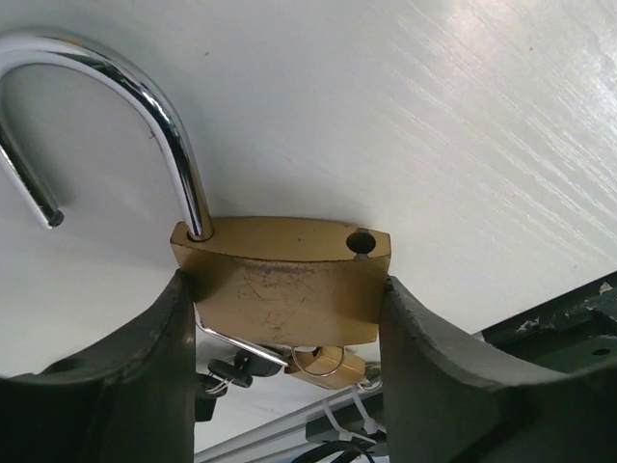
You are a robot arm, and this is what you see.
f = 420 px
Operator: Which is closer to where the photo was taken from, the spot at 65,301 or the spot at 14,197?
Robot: the spot at 14,197
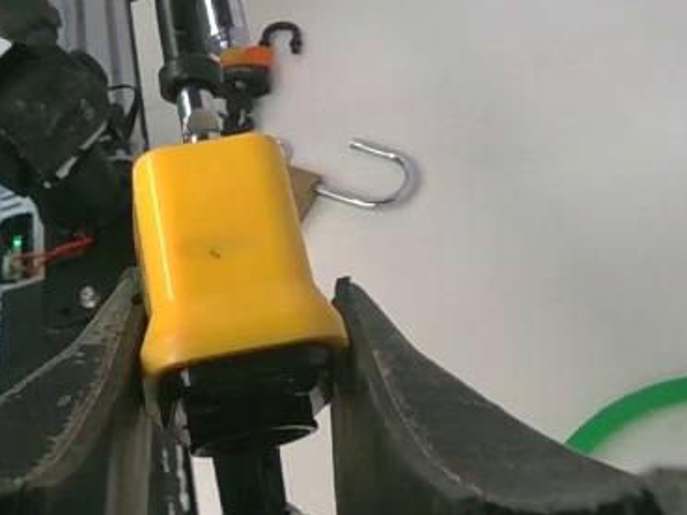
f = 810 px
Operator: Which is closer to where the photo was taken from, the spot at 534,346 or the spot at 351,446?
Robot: the spot at 351,446
